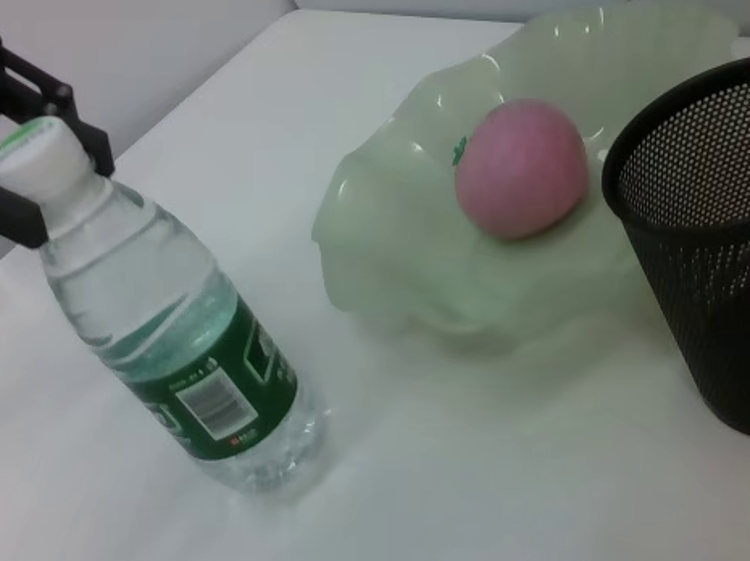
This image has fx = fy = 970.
Jaw opening for the pink peach at pixel (523, 170)? [cm] Spell it out.
Answer: seven centimetres
If I'm looking through this camera, how far away is the pink peach at pixel (523, 170)? [cm] Spell it out.
Answer: forty-five centimetres
So how far is the pink peach at pixel (523, 170) from the pale green fruit plate at pixel (408, 273)? [cm] Spell it out.
Answer: eight centimetres
